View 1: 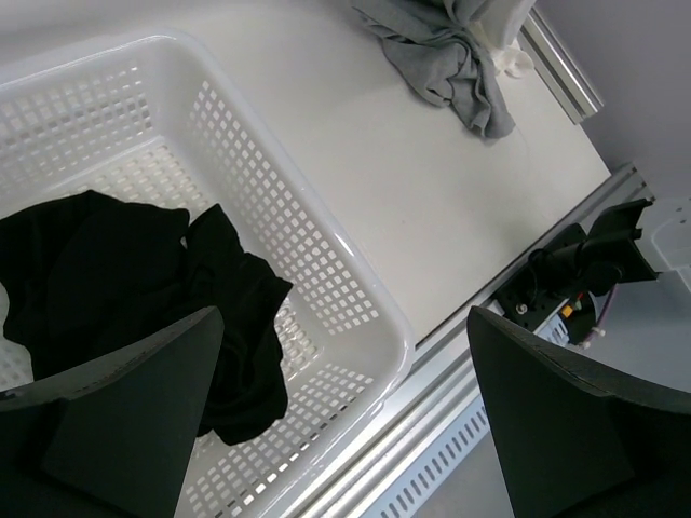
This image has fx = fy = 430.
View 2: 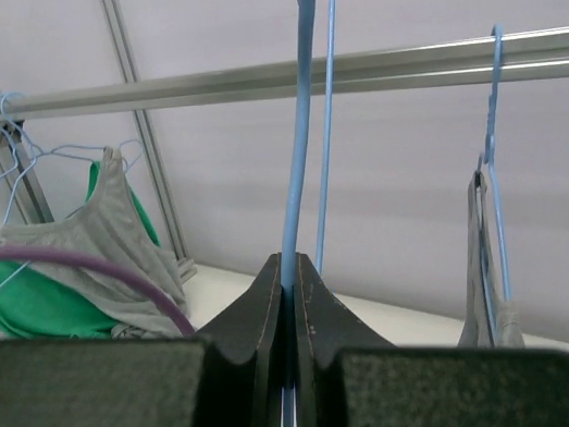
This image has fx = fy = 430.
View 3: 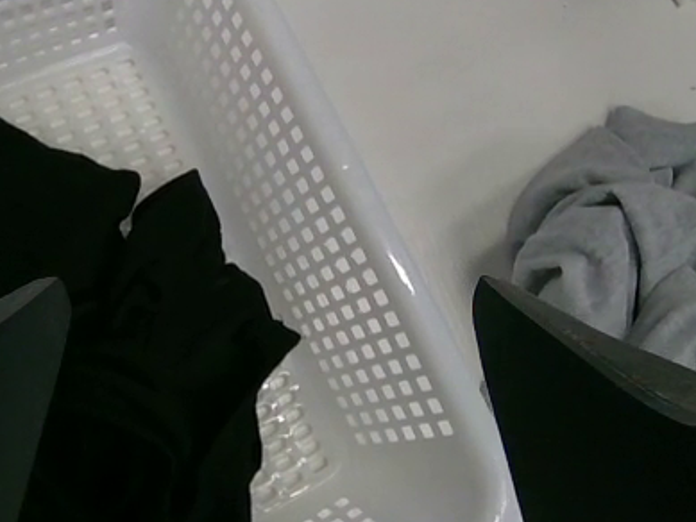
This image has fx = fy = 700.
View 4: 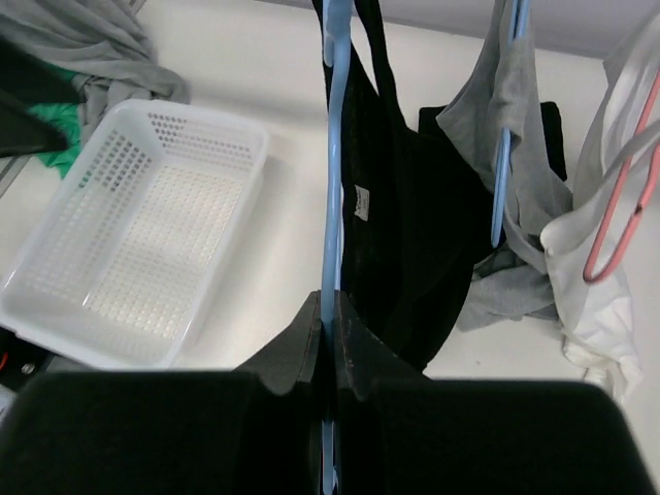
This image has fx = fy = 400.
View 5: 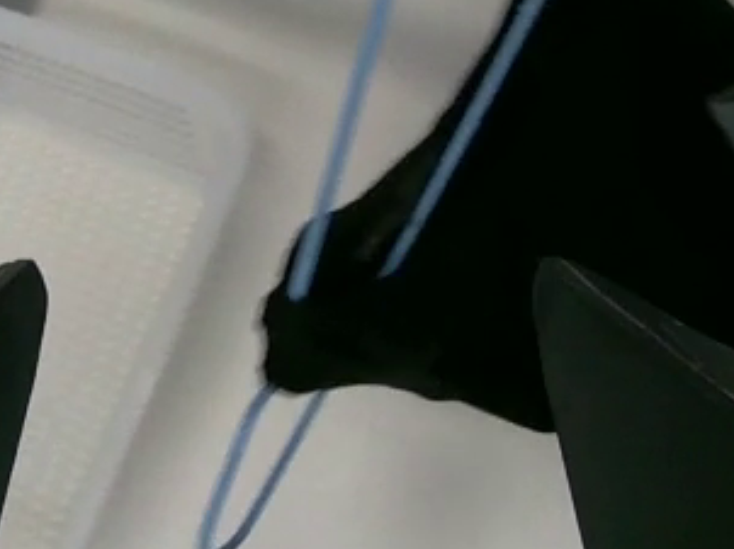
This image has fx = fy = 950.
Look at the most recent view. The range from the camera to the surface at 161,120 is 55.0 cm.
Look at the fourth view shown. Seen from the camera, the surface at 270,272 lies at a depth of 56.5 cm.
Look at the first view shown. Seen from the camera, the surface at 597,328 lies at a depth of 58.3 cm.
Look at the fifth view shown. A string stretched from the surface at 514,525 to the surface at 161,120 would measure 30.8 cm.
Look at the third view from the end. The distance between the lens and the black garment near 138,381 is 27.9 cm.
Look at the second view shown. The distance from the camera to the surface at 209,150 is 95.8 cm.
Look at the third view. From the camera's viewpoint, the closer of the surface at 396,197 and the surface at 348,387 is the surface at 348,387.
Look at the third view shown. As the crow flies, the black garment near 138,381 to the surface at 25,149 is 13.3 cm.
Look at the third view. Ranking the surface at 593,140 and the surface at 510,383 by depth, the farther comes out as the surface at 593,140.
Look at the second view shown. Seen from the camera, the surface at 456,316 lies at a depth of 80.0 cm.
